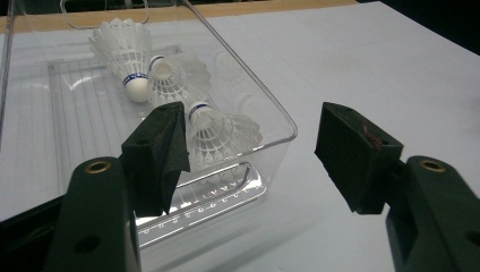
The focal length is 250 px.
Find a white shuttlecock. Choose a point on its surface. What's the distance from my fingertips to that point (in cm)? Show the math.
Where the fingertips would meet: at (251, 125), depth ~ 10.8 cm
White shuttlecock: at (120, 47), depth ~ 24.3 cm
Forward = object depth - fingertip depth = 24.3 - 10.8 = 13.5 cm
Right of the fingertips ~ -12.4 cm
Down from the fingertips ~ -8.4 cm
Total distance = sqrt(forward**2 + right**2 + down**2) = sqrt(13.5**2 + (-12.4)**2 + (-8.4)**2) = 20.2 cm
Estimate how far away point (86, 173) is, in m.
0.070
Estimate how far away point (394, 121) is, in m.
0.303
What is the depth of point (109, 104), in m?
0.253
